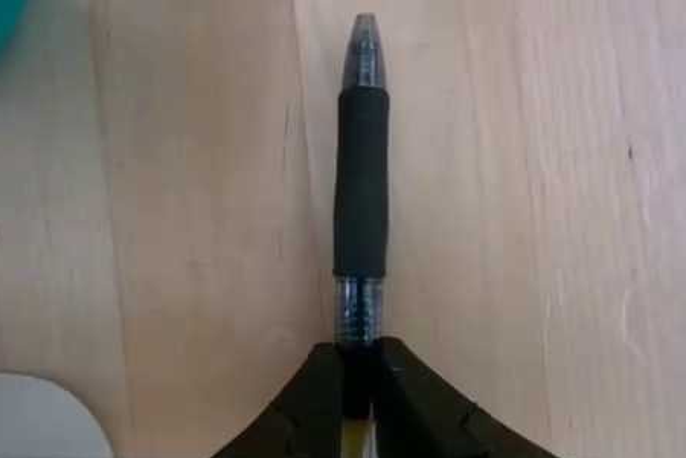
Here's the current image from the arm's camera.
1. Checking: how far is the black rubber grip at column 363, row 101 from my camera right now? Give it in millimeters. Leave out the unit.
84
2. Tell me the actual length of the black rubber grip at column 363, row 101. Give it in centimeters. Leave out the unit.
3.3
